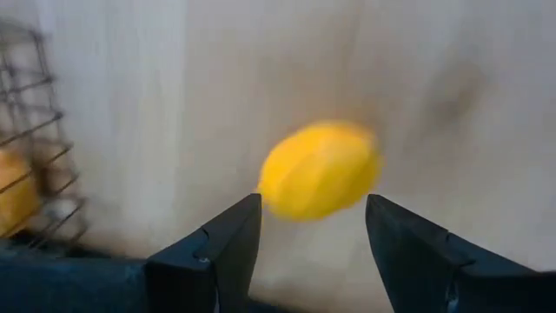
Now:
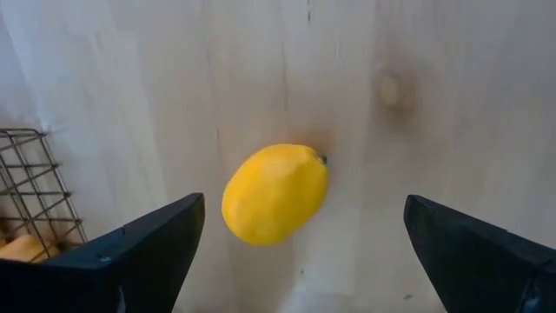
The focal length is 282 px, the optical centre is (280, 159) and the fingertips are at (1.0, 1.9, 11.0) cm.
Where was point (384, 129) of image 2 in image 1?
[433, 114]
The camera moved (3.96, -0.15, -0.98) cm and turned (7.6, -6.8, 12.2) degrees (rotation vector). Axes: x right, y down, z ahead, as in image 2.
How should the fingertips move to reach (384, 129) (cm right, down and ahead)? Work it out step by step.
Same point in image 1: (433, 114)
Lens distortion: small
With the camera's turn undone = (433, 114) rotated by (-7.6, 6.8, -12.2) degrees = (465, 113)
Parallax in x = 465 - 384 = 81 px
Pixels from centre = 465 - 280 = 185 px
Depth = (focal length · move right - pixels from centre · move ahead) / parallax = (282 · 3.96 - 185 · (-0.98)) / 81 = (1116.72 - (-181.3)) / 81 = 1298.02 / 81 = 16.0 cm
Right of the camera = (x - centre x) · depth / focal length = (384 - 280) · 16.0 / 282 = 5.9 cm
Down from the camera = (y - centre y) · depth / focal length = (129 - 159) · 16.0 / 282 = -1.7 cm
From the fingertips = (right, down, depth) - fingertips = (5.9, -1.7, 16.0) - (1.0, 1.9, 11.0) = (4.9, -3.6, 5.0) cm
Between the fingers? no
